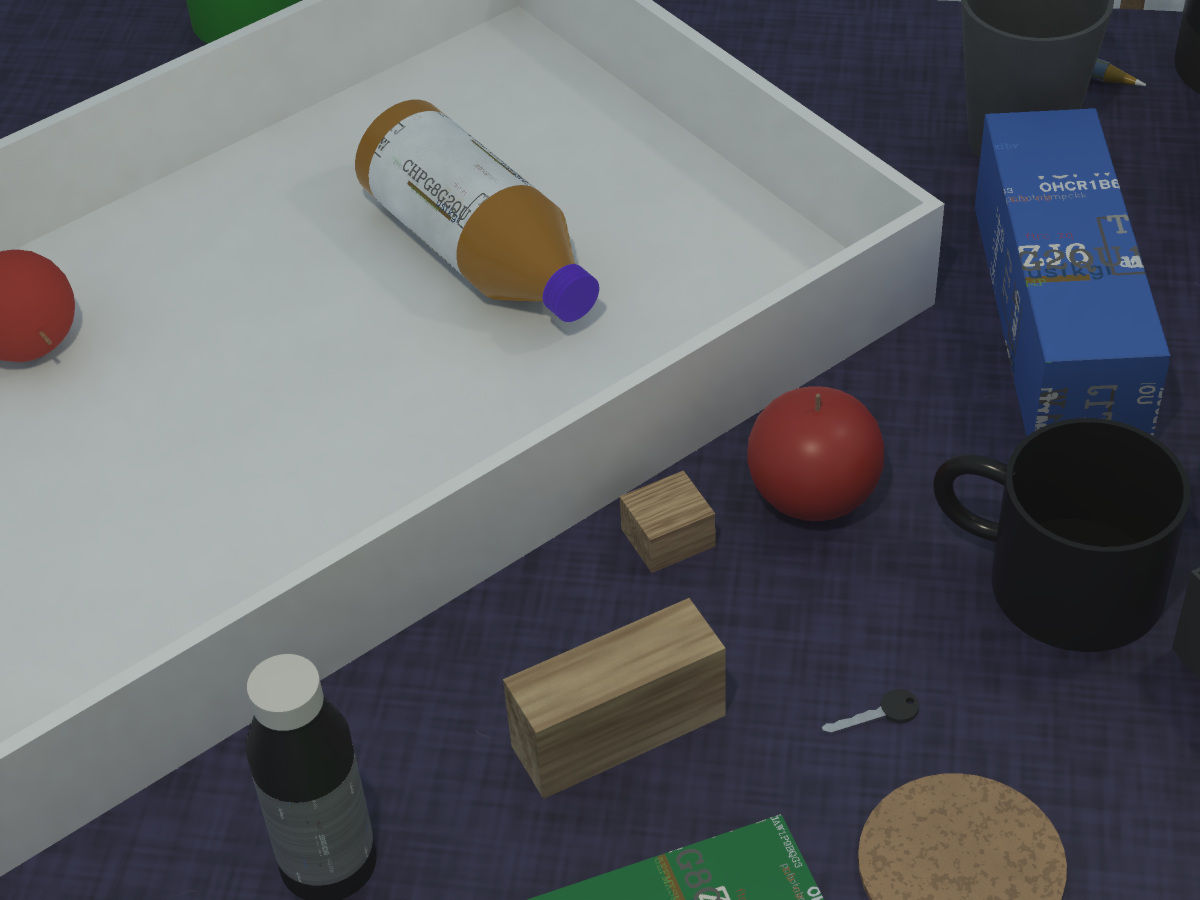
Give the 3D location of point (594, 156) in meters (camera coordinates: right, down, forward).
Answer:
(-0.003, -0.183, 1.313)

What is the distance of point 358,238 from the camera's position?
126.9cm

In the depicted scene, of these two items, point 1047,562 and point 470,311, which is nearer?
point 1047,562

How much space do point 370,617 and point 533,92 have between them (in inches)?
17.77

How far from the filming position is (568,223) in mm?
1270

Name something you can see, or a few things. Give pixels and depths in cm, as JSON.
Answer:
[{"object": "key", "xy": [888, 710], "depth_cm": 101.5}, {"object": "box", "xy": [1067, 272], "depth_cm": 112.1}]

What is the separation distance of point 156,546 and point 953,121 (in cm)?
56.6

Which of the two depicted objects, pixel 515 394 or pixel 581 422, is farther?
pixel 515 394

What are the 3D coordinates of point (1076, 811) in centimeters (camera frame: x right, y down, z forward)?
(22.0, 16.7, 97.5)

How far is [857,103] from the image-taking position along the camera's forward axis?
1.342 m

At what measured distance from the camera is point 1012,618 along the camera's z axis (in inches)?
41.34

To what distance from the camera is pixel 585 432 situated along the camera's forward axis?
106.8 centimetres

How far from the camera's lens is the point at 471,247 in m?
1.186

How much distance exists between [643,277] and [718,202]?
0.262ft

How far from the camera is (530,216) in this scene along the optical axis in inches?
46.54

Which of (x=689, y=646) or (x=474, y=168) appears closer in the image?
(x=689, y=646)

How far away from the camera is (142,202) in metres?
1.302

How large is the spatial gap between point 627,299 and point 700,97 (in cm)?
15.5
